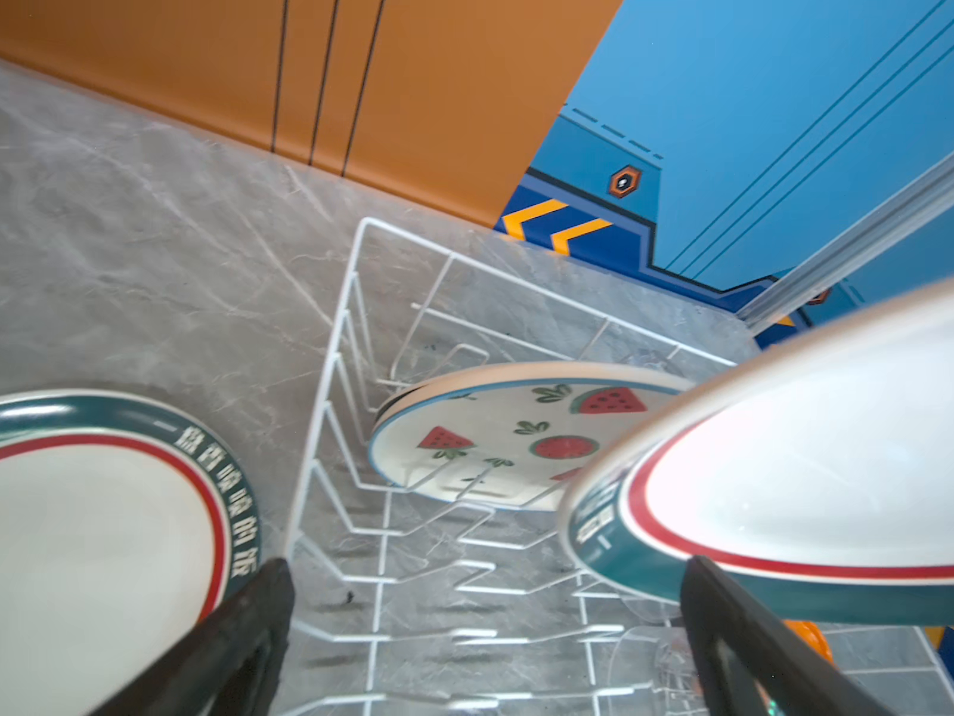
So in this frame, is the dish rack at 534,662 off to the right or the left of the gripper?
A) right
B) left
A) right
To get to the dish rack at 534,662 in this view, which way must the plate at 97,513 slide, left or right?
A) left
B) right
B) right
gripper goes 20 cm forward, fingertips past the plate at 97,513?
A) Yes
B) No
A) Yes
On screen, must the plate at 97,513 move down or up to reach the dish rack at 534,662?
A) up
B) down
B) down
